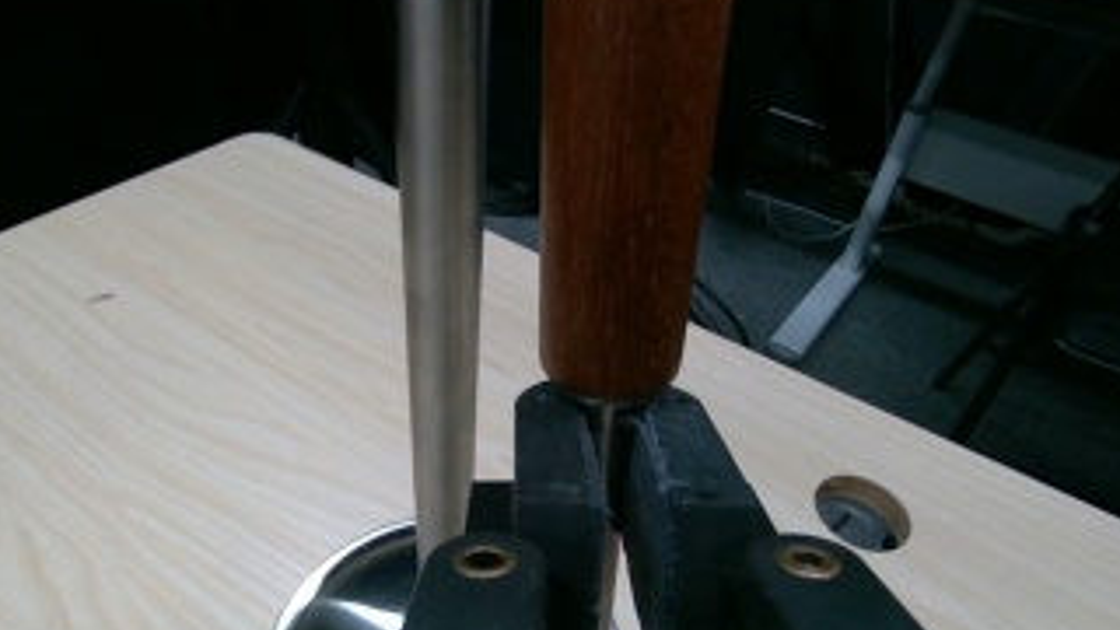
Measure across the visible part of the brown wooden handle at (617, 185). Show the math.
Actual span ≈ 1.8 cm
Edges: (545, 181), (706, 191)
Apparent span = sqrt((706 - 545)^2 + (191 - 181)^2) = 161 px
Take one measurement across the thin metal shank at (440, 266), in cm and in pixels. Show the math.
Actual span ≈ 1.6 cm
Edges: (405, 266), (479, 268)
Apparent span = sqrt((479 - 405)^2 + (268 - 266)^2) = 74 px
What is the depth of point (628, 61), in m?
0.076
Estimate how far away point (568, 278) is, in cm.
9.0
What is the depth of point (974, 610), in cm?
36.0
